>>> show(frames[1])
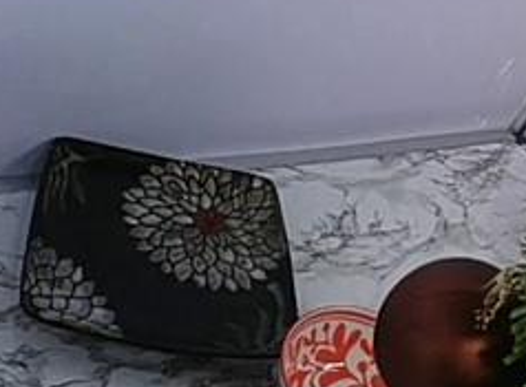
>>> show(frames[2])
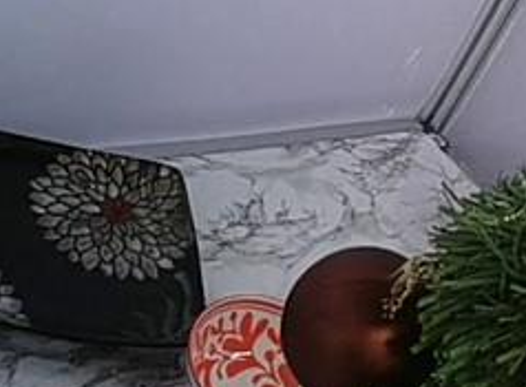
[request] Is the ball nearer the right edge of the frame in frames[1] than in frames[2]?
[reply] yes
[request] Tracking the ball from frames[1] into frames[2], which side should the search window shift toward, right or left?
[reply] left
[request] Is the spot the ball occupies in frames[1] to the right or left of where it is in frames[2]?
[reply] right
